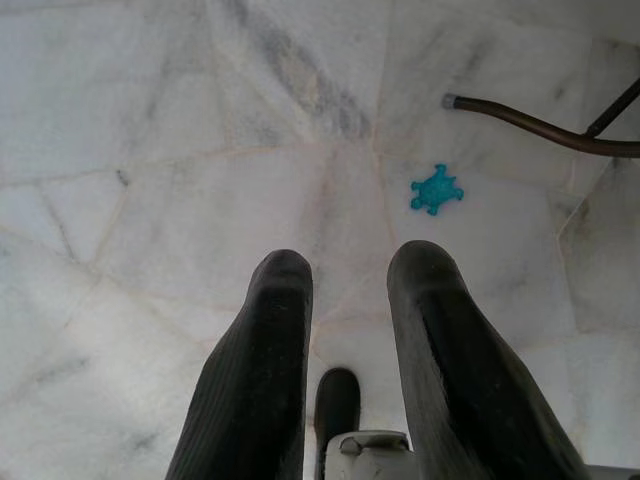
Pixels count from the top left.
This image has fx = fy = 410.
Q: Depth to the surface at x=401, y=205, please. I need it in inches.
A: 27.4 inches
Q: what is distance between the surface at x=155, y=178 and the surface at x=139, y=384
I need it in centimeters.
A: 32.9 centimeters
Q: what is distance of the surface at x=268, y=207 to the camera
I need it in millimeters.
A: 682 millimeters
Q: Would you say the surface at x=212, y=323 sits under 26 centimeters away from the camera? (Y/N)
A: N
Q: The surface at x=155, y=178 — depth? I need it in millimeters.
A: 680 millimeters
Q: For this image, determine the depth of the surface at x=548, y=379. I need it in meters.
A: 0.680 meters
